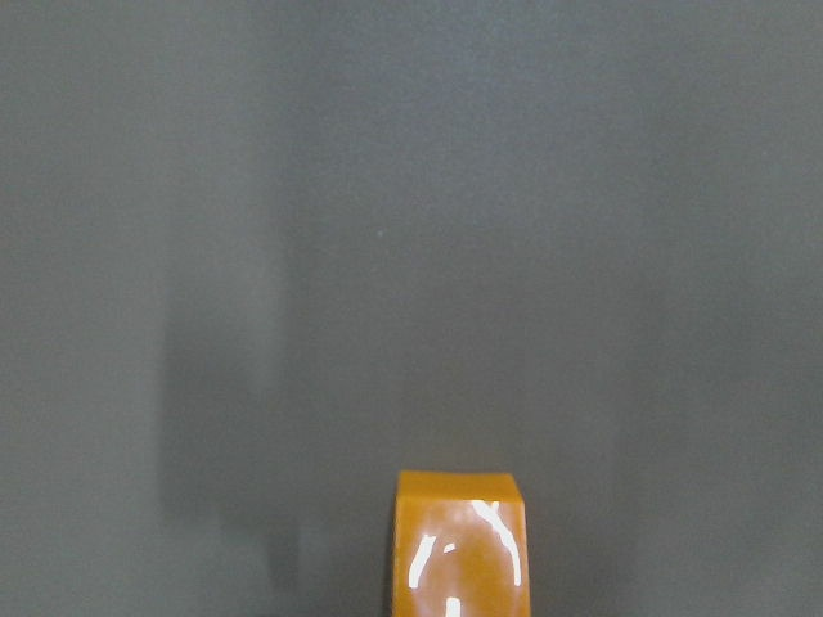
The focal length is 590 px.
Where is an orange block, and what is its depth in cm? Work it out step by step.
Location: (461, 559)
Edge pixels: (394, 544), (525, 544)
Size in the image = 525 - 394 = 131 px
Physical size: about 3.1 cm
Depth = focal length * physical size / size in the image = 590 * 3.1 / 131 = 14.0 cm
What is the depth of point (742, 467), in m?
0.165
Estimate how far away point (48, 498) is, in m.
0.166
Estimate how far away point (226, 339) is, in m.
0.163
